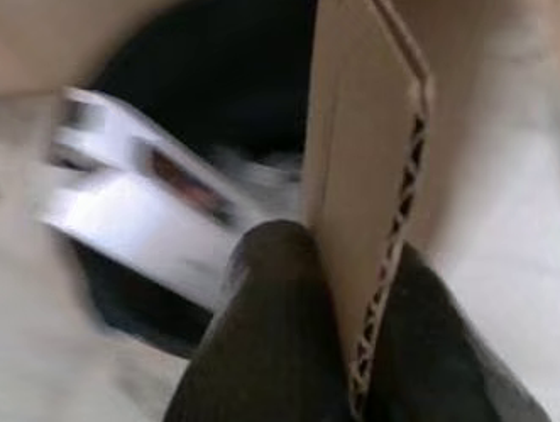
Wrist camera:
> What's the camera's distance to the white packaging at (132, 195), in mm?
538 mm.
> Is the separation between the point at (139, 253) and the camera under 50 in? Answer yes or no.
Yes.
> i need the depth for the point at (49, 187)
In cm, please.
49.0 cm.
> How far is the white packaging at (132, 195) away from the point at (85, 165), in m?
0.049 m.
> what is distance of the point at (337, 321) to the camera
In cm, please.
6.7 cm.
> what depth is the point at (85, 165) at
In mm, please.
506 mm.
